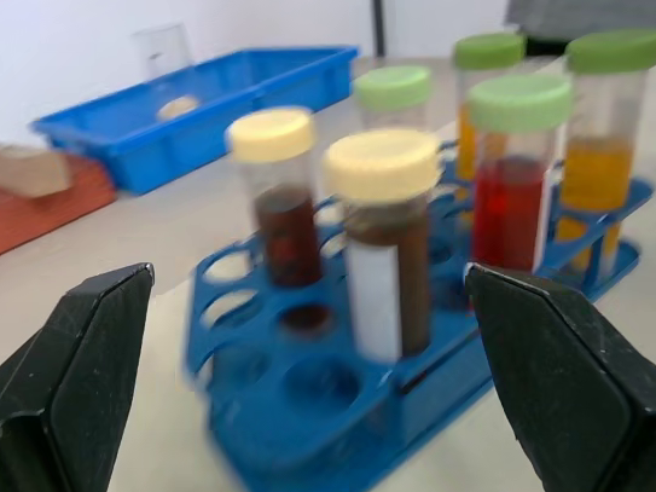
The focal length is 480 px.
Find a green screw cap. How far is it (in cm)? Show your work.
Position in the image: (390, 87)
Opposite edges: (356, 93), (431, 83)
Size in the image = √((431 - 356)² + (93 - 83)²) = 76 px
Physical size ≈ 3.3 cm
Depth = focal length · physical size / size in the image = 480 · 3.3 / 76 = 20.8 cm
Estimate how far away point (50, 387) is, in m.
0.060
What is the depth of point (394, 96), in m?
0.203
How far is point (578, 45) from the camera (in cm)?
20.5
